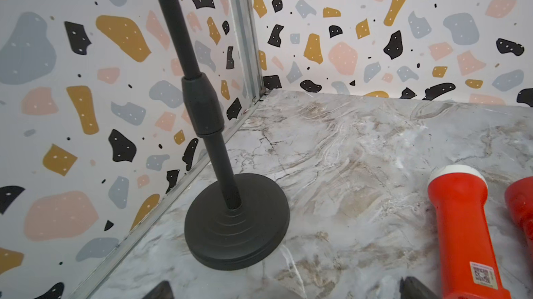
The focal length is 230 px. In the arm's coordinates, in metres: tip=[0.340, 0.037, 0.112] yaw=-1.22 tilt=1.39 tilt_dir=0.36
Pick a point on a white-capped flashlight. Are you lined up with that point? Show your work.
White-capped flashlight: at (465, 236)
Where the gripper would land, going straight down: below the picture
Error right in the picture ≈ 0.137 m
Error up in the picture ≈ 0.065 m
Picture right, in the arm's axes = (cos(yaw), sin(yaw)) = (cos(-1.22), sin(-1.22)) = (0.344, -0.939)
Picture up, in the arm's axes = (-sin(yaw), cos(yaw)) = (0.939, 0.344)
Move = error right × picture right + error up × picture up = 0.137 × (0.344, -0.939) + 0.065 × (0.939, 0.344) = (0.108, -0.106) m
New position = tip + move = (0.340, 0.037) + (0.108, -0.106) = (0.448, -0.069) m
Distance to move = √(0.108² + (-0.106)²) = 0.151 m
Lined up (within 0.02 m)? 0.151 ≥ 0.02, so no
